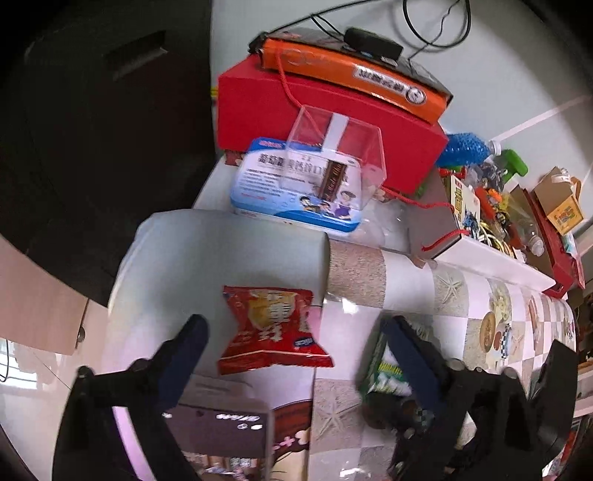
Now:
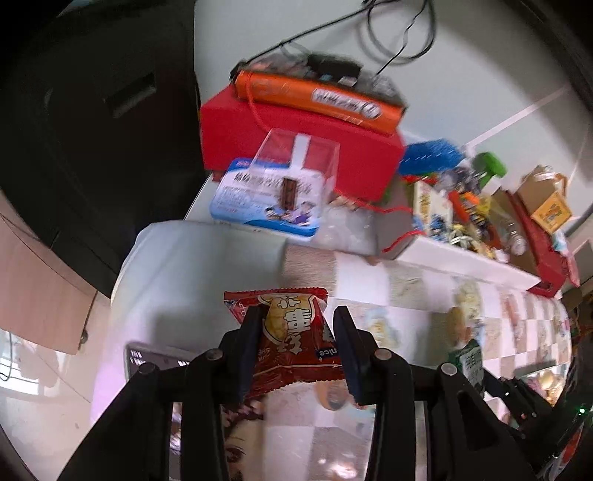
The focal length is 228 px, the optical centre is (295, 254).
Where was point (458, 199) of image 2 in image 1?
[484, 196]
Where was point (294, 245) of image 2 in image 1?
[337, 242]
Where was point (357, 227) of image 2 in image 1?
[387, 221]
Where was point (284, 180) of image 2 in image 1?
[330, 163]
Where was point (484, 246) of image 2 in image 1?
[506, 245]
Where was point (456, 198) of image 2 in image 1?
[482, 195]
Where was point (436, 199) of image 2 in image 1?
[468, 196]
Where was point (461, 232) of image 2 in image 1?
[484, 230]
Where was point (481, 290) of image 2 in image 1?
[509, 293]
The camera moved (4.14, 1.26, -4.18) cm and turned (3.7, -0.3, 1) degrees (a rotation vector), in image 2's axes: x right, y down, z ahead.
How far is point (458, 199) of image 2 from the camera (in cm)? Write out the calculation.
Same point in image 1: (484, 196)
Lens distortion: too large to triangulate
Depth by eye ≈ 37.3 cm
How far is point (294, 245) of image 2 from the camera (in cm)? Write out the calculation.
Same point in image 1: (337, 242)
Lens distortion: small
Corrected for the turn = (337, 242) rotated by (-3.7, 0.3, -1) degrees = (338, 256)
Shift in x = 338 - 294 = 44 px
Pixels from centre = 338 - 295 = 43 px
Depth = (focal length * move right - pixels from centre * move ahead) / shift = (228 * 4.14 - 43 * (-4.18)) / 44 = (943.92 - (-179.74)) / 44 = 1123.66 / 44 = 25.5 cm
